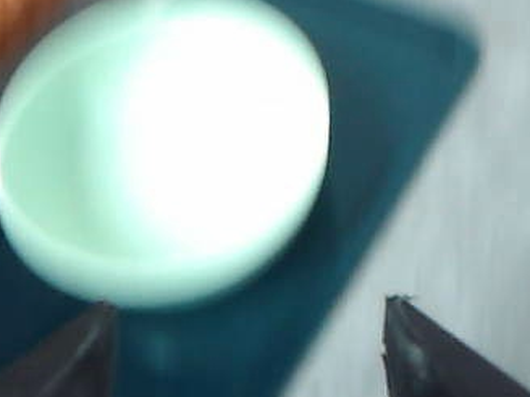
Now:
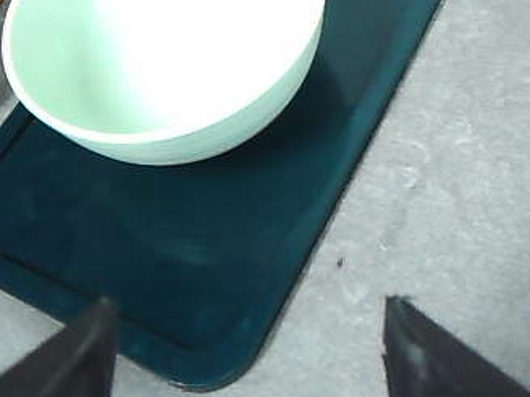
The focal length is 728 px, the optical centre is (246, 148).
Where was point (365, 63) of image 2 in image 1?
[358, 195]
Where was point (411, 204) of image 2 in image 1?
hidden
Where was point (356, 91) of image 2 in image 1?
[346, 224]
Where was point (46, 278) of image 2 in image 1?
hidden
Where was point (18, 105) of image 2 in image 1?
hidden
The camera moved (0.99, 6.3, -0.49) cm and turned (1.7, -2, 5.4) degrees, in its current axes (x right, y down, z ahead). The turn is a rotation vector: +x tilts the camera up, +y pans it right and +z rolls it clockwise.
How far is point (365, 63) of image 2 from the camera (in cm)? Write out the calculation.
In image 1: (358, 195)
Lens distortion: small
Without the rotation = (358, 195) rotated by (-1.7, 2, -5.4) degrees = (389, 205)
Parallax in y = 205 - 63 = 142 px
Pixels from centre = 205 - 148 = 57 px
Depth = (focal length * move down - pixels from centre * move ahead) / parallax = (728 * 6.3 - 57 * (-0.49)) / 142 = (4586.4 - (-27.93)) / 142 = 4614.33 / 142 = 32.5 cm
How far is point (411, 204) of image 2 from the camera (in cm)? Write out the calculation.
In image 1: hidden, so can't triangulate
Depth: about 29.3 cm
